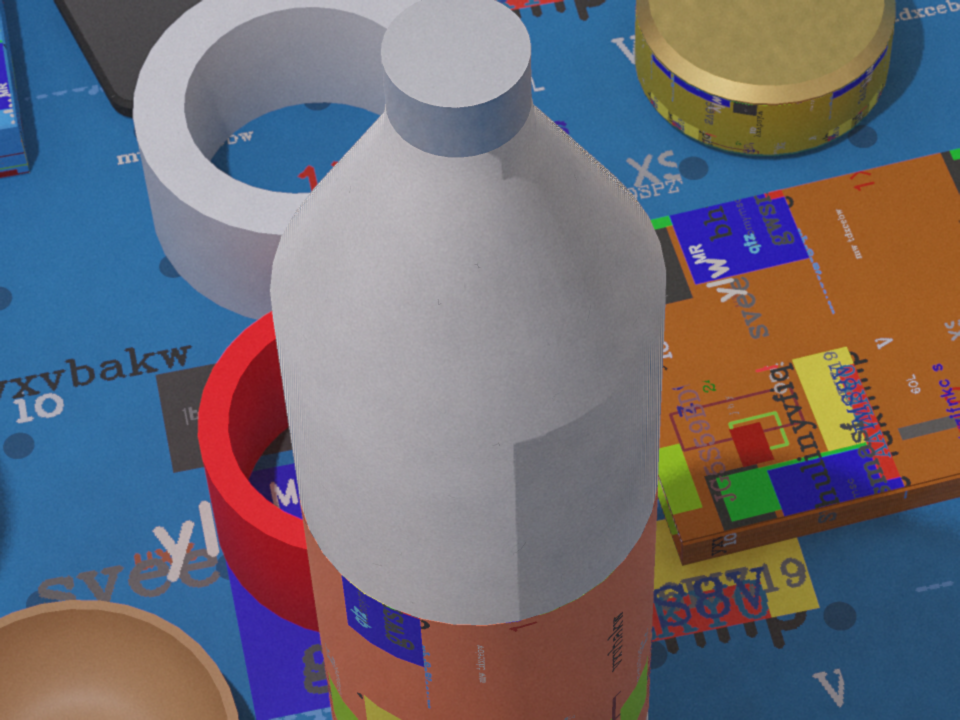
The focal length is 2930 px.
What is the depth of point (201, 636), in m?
0.866
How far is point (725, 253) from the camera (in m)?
0.924
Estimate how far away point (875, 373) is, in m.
0.897
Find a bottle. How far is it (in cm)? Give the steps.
Location: (474, 396)
Edges: (279, 360), (662, 360)
Apparent span = 662 − 279 = 383 px
Real span ≈ 8.5 cm
Distance from the camera = focal length × real span ÷ apparent span = 2930 × 8.5 ÷ 383 = 65.0 cm
